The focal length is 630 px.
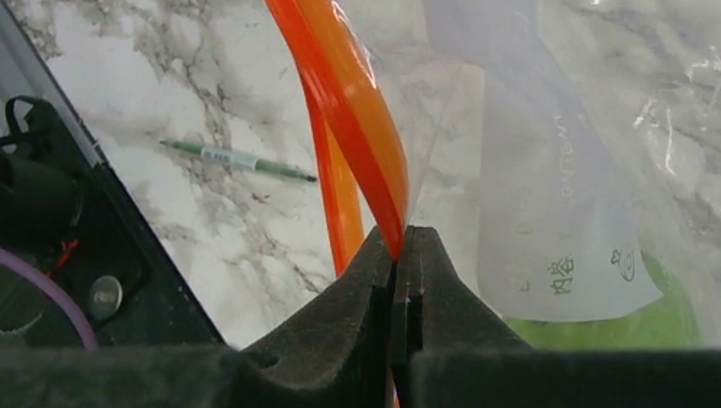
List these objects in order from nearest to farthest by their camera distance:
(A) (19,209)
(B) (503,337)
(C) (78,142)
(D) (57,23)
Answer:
(B) (503,337), (A) (19,209), (C) (78,142), (D) (57,23)

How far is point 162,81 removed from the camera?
48.5cm

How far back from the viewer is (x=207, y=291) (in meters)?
0.426

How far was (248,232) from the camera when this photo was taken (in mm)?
420

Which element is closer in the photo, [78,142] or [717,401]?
[717,401]

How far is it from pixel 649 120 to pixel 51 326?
42.9 centimetres

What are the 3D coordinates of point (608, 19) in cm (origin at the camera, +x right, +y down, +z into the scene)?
(13.9, -10.3, 33.2)

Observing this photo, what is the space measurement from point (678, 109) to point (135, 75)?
1.289ft

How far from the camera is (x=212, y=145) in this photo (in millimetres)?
450

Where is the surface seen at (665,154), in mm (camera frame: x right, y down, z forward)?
(156, -25, 305)

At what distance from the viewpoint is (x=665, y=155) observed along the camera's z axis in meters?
0.305

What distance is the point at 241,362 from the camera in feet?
0.118

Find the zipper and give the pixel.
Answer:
(309,25)

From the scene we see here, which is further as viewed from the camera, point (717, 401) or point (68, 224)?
point (68, 224)

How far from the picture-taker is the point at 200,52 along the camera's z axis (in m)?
0.473

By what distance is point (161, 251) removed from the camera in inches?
17.79

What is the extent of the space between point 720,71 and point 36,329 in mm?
486
